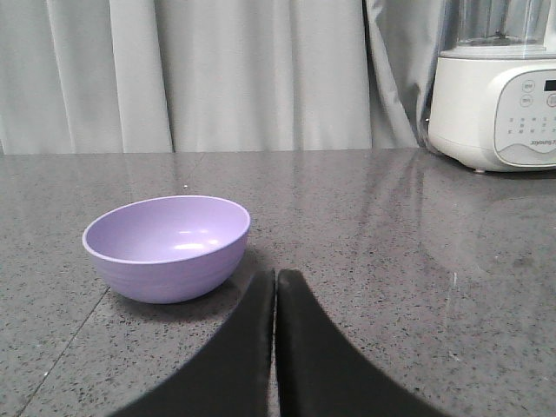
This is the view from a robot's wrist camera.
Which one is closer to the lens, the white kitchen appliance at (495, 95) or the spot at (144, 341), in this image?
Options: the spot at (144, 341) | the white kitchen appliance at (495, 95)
the spot at (144, 341)
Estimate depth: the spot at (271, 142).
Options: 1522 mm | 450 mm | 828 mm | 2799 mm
828 mm
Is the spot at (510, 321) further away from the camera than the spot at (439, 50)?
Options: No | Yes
No
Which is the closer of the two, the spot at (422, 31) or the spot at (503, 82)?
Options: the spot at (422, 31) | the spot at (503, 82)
the spot at (503, 82)
